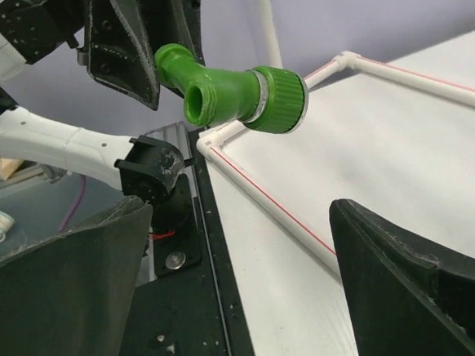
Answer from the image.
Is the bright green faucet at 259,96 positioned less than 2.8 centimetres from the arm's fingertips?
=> no
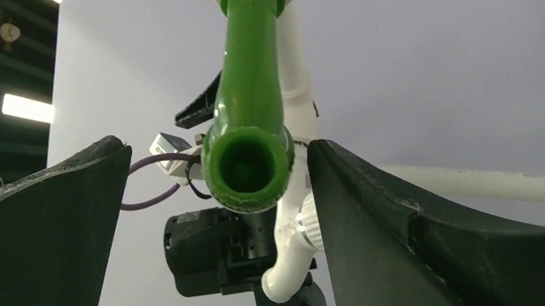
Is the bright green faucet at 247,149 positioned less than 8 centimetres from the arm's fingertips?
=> yes
